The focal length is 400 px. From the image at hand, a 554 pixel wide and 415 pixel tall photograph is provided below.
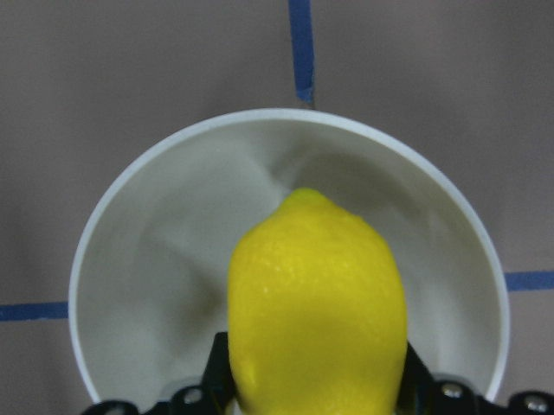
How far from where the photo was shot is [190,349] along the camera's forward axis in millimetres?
190

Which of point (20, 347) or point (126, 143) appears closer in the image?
point (126, 143)

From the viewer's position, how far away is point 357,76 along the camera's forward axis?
18.7 centimetres

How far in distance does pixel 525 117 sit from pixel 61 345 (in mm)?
271

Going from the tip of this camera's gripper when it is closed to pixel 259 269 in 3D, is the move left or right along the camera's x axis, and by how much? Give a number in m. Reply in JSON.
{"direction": "left", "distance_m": 0.018}

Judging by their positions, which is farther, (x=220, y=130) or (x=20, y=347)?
(x=20, y=347)

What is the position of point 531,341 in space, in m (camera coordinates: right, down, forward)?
(0.127, 0.068, 0.202)

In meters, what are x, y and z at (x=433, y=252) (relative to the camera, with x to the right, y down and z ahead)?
(0.066, 0.019, 0.171)

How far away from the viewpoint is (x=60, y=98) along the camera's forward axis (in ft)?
0.672

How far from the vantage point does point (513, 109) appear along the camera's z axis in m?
0.183

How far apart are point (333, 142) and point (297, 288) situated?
0.194ft

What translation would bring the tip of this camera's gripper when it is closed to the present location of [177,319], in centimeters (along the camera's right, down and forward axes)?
(-5.9, -0.5, 3.0)

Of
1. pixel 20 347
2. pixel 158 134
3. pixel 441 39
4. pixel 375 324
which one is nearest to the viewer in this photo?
pixel 375 324

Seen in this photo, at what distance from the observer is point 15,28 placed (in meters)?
0.201

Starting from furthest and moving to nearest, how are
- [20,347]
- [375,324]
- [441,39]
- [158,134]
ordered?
[20,347], [158,134], [441,39], [375,324]

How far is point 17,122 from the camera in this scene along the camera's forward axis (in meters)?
0.210

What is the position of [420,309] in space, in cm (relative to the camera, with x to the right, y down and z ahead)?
(6.7, 4.8, 19.0)

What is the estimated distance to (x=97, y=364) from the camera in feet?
0.500

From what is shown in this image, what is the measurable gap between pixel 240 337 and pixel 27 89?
0.571ft

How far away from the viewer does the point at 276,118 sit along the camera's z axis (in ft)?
0.409

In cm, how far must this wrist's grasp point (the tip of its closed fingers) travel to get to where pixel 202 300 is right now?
6.4

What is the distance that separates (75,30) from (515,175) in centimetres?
22.3

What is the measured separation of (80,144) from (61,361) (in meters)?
0.128

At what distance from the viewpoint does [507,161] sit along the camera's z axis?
7.36 inches

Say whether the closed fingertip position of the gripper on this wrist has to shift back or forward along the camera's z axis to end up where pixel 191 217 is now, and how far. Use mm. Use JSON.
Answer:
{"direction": "forward", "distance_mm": 29}

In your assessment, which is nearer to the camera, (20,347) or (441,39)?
(441,39)
